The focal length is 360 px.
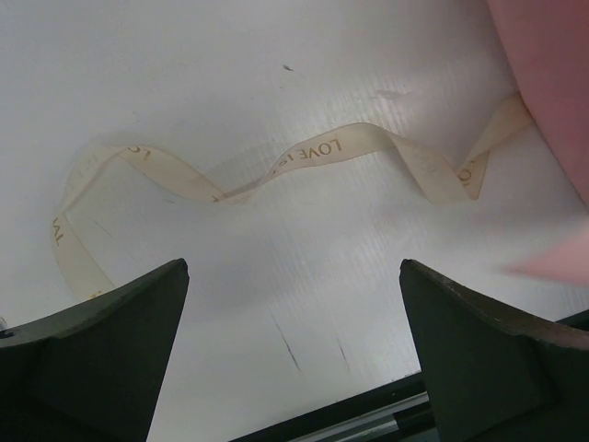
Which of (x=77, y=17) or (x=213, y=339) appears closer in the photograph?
(x=77, y=17)

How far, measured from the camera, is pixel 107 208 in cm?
27.0

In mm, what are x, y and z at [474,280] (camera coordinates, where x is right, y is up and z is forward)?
(144, -43, 291)

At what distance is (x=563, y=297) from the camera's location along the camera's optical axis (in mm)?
297

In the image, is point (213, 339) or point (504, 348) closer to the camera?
point (504, 348)

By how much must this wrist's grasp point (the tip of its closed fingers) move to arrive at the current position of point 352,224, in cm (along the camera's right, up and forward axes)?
(4.4, 1.9, 12.8)

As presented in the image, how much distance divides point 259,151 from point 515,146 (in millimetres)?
189

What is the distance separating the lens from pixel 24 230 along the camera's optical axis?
27.2 cm

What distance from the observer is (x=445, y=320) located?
104 millimetres

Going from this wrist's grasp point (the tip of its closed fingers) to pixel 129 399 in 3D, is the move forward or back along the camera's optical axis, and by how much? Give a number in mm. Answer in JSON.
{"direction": "back", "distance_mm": 51}

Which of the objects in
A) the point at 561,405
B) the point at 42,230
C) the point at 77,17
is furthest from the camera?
the point at 42,230

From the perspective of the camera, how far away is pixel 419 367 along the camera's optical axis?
31.0 cm

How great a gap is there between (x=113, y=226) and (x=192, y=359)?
5.00 inches

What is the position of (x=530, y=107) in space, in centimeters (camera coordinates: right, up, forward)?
(16.8, 8.6, 25.8)

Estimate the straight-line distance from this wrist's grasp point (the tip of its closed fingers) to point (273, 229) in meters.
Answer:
0.129

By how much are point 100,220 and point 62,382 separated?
0.748 ft

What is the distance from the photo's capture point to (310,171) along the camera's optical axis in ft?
0.875

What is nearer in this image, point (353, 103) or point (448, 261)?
point (353, 103)

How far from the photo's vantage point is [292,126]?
25.9 centimetres

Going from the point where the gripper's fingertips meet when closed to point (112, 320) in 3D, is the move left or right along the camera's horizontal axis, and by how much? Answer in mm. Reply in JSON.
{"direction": "left", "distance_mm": 45}

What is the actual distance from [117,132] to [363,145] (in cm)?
17.8

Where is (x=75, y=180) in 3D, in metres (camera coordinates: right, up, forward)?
(-0.163, 0.034, 0.264)

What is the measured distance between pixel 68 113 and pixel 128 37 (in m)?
0.069

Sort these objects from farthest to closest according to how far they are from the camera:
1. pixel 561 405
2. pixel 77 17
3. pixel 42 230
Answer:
1. pixel 42 230
2. pixel 77 17
3. pixel 561 405

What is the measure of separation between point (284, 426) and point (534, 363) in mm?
304

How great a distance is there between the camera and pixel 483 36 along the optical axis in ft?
0.810

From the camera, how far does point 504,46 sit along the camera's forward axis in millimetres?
248
